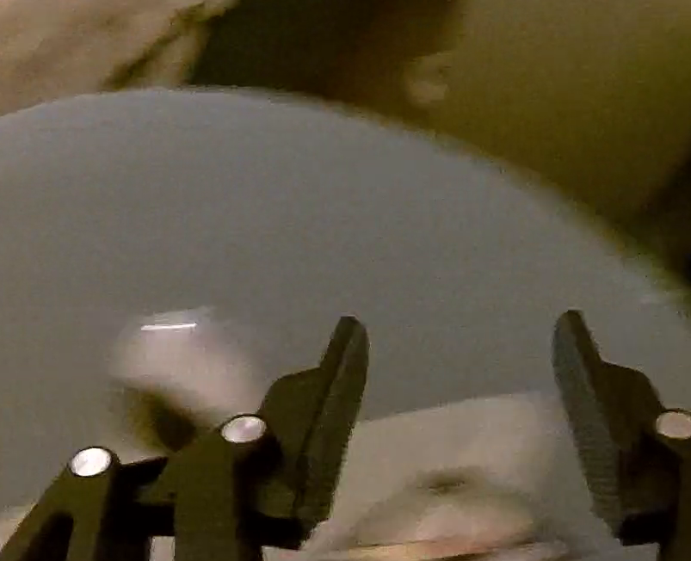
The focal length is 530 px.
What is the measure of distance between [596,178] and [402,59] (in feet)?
2.073

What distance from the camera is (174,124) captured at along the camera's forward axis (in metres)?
0.253

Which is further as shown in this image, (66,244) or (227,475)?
(66,244)

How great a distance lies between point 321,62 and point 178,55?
0.488 metres

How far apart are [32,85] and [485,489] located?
1.508ft

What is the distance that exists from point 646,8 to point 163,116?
0.534 m

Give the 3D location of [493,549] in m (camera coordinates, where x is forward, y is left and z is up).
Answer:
(0.162, -0.045, -0.095)

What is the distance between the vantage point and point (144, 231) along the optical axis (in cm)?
21.9

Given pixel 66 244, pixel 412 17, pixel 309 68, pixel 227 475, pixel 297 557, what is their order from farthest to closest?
1. pixel 412 17
2. pixel 309 68
3. pixel 66 244
4. pixel 297 557
5. pixel 227 475

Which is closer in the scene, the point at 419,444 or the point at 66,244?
the point at 419,444

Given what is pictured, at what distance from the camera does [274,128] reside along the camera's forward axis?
258 mm

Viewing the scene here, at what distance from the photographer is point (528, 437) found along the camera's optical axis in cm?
18.6

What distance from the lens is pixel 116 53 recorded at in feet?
1.499

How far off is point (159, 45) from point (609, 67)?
0.530 m

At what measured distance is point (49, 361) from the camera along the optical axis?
0.600 feet

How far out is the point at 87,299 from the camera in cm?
19.9

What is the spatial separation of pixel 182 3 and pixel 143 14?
0.059 metres

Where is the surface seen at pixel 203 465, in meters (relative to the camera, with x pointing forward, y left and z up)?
(0.082, 0.024, -0.031)

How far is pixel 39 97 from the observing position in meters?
0.396

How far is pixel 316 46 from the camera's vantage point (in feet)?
2.924

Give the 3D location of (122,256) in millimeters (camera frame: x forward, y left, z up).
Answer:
(212, 95, 7)

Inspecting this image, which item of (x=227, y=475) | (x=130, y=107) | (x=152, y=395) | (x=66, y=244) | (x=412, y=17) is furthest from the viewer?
(x=412, y=17)

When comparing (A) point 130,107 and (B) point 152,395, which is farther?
(A) point 130,107
